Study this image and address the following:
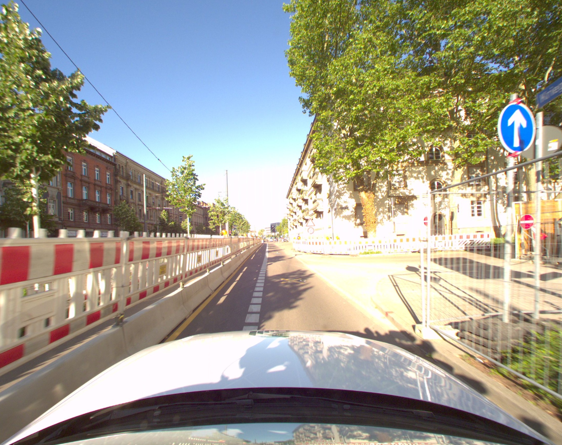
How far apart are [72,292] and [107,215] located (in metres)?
51.3

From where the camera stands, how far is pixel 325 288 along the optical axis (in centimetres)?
753

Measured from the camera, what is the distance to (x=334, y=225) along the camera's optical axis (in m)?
25.0

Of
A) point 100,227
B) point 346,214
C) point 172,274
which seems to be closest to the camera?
point 172,274

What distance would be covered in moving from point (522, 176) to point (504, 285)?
82.9 ft

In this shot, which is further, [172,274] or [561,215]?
[561,215]

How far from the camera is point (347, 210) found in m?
24.0

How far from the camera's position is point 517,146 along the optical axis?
3040 millimetres

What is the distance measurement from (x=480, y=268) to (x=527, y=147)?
8.62m

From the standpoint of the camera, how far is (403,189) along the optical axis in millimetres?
24263

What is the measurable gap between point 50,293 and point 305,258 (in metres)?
15.8

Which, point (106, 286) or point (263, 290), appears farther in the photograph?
point (263, 290)

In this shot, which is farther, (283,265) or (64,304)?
(283,265)

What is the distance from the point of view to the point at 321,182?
97.9 feet

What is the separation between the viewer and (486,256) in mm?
13239

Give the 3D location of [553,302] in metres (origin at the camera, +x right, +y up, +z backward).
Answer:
(5.30, -1.56, -5.15)

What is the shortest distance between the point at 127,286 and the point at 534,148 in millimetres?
4675

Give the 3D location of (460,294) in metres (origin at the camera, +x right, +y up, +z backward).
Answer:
(4.15, -1.66, -6.02)

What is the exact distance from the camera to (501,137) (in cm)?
324

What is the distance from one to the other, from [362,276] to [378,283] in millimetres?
1493

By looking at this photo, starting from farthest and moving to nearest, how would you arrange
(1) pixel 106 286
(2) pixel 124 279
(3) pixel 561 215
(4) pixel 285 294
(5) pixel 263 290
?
(3) pixel 561 215
(5) pixel 263 290
(4) pixel 285 294
(2) pixel 124 279
(1) pixel 106 286

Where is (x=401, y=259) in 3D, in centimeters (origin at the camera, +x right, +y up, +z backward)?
(639, -197, -1367)

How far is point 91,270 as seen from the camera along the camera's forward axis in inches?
92.1
